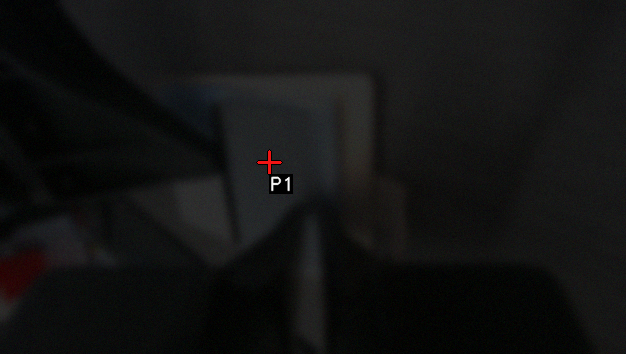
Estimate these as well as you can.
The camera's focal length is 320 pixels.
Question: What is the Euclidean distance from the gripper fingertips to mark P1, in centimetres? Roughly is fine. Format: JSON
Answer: {"result_cm": 3}

